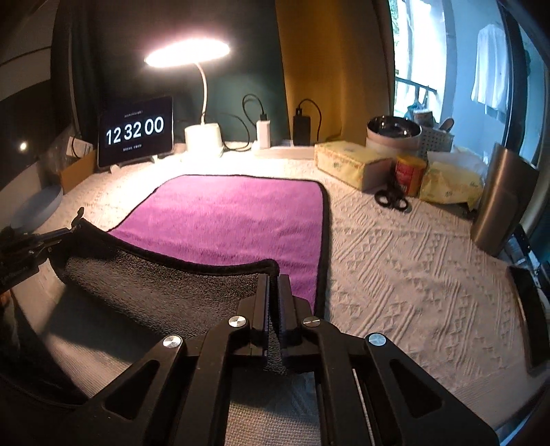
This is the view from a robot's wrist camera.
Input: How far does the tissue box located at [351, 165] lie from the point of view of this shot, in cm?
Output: 32.0 cm
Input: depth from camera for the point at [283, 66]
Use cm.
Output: 39.5 cm
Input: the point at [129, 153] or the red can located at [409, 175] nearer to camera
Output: The red can located at [409, 175]
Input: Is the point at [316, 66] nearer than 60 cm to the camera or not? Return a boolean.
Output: True
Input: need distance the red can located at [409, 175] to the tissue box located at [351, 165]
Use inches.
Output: 4.2 in
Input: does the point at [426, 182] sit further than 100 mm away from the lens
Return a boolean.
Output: True
